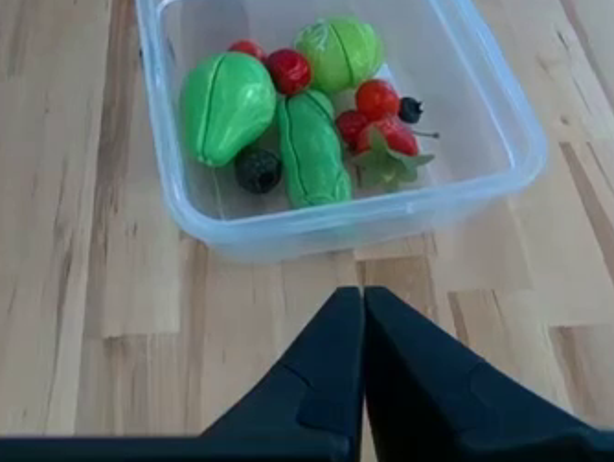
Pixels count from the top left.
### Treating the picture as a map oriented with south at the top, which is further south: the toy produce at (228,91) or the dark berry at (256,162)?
The toy produce

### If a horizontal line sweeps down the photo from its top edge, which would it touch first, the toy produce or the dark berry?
The toy produce

